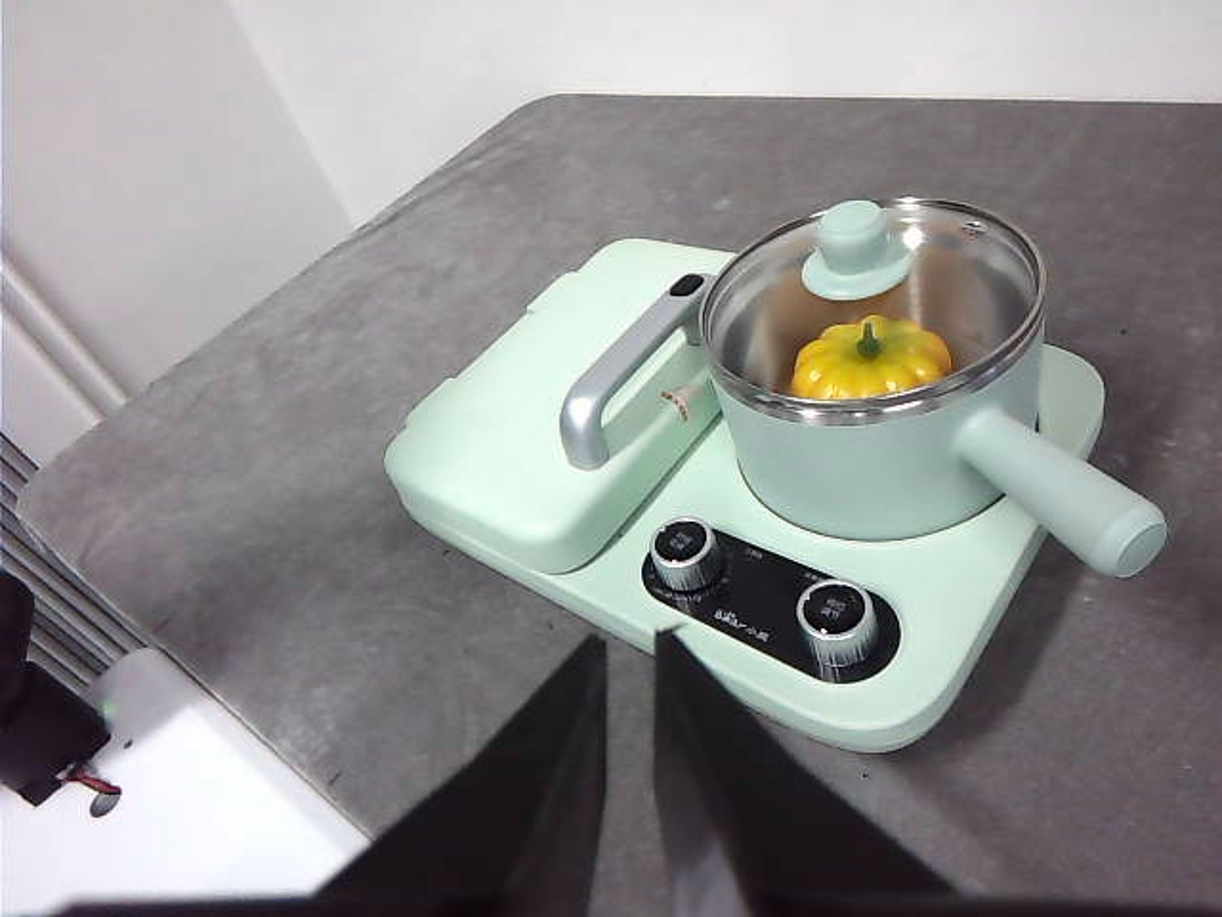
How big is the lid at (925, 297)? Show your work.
Physical size ≈ 15.3 cm
Opposite edges: (708, 344), (1044, 272)
Apparent size = √((1044 − 708)² + (344 − 272)²) = 344 px
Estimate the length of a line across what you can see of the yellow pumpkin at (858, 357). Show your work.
Physical size ≈ 7.3 cm
Opposite edges: (794, 367), (943, 345)
Apparent size = √((943 − 794)² + (367 − 345)²) = 151 px
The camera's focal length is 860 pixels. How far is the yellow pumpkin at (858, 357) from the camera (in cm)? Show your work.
Depth = focal length × physical size / apparent size = 860 × 7.3 / 151 = 41.6 cm
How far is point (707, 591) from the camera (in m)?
0.422
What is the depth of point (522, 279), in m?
0.809
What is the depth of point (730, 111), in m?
0.927
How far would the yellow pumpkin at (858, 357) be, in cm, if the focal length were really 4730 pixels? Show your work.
Depth = focal length × physical size / apparent size = 4730 × 7.3 / 151 = 228.7 cm
